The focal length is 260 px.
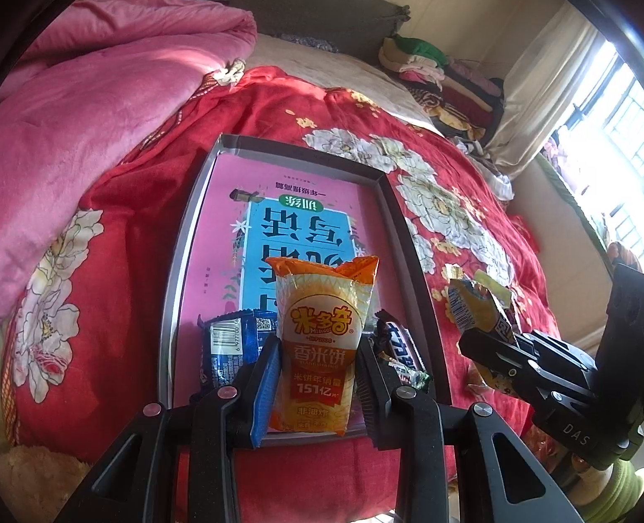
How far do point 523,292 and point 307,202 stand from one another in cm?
45.0

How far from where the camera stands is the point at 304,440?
136mm

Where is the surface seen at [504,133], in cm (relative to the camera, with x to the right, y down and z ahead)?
(129.1, -93.9, 132.4)

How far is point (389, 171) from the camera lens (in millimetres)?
396

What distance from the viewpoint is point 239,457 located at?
131 millimetres

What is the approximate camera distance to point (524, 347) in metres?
0.12

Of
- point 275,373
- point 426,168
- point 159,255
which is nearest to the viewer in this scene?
point 275,373

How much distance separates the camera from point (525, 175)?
132.1cm

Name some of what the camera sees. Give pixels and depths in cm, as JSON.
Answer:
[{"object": "orange rice-cracker pack", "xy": [321, 350], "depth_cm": 10.8}, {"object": "grey tray", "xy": [177, 258], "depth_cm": 17.0}]

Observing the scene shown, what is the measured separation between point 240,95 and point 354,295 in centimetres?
45.4

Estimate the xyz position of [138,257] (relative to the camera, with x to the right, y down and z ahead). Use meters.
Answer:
(-0.163, -0.006, 0.187)

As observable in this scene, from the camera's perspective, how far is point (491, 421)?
5.3cm

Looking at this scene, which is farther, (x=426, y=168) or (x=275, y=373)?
(x=426, y=168)

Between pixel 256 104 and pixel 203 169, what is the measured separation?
0.24m

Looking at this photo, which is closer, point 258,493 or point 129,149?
point 258,493

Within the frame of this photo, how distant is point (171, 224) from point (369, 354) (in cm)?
20.6

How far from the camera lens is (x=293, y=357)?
0.11m

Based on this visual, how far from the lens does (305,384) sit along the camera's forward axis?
11.1 centimetres
